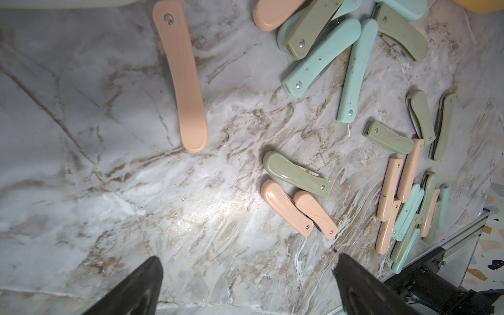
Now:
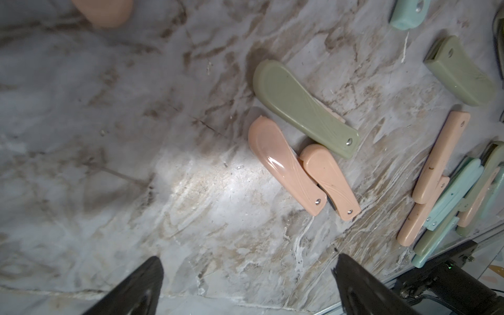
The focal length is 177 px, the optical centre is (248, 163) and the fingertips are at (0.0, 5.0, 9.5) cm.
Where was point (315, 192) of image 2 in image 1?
[305, 220]
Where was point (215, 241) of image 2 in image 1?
[241, 260]
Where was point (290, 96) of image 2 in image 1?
[284, 168]
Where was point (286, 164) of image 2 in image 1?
[284, 205]
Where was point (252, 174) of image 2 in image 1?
[263, 212]
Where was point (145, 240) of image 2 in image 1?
[197, 262]
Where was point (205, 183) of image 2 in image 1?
[235, 221]
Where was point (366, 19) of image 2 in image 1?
[322, 121]
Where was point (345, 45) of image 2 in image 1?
[312, 135]
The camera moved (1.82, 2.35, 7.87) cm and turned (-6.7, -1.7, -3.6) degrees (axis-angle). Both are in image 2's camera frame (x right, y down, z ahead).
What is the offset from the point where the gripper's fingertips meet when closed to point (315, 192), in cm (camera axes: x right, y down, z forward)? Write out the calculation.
In image 1: (305, 220)
Lens distortion: small, but non-square pixels can throw off triangulation
Depth ≈ 14.8 cm
Right of the camera ≈ 5.6 cm
Down from the camera ≈ 2.2 cm
Offset = (right, down, depth) - fingertips = (5.6, 2.2, 14.8) - (0.0, 5.0, 9.5) = (5.6, -2.8, 5.3) cm
Between the fingers? no
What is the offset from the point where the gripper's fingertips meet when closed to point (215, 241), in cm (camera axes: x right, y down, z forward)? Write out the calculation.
In image 1: (241, 260)
Lens distortion: small
Without the rotation = (241, 260) rotated by (6.7, 1.7, 3.6) degrees = (241, 234)
Parallax in x = 241 - 215 = 26 px
Pixels from centre = 241 - 248 = -7 px
Depth = (focal length * move right - pixels from centre * move ahead) / parallax = (177 * 1.82 - (-7) * 7.87) / 26 = (322.14 - (-55.09)) / 26 = 377.23 / 26 = 14.5 cm
Right of the camera ≈ -2.7 cm
Down from the camera ≈ 6.0 cm
Offset = (right, down, depth) - fingertips = (-2.7, 6.0, 14.5) - (0.0, 5.0, 9.5) = (-2.7, 1.0, 5.0) cm
Between the fingers? no
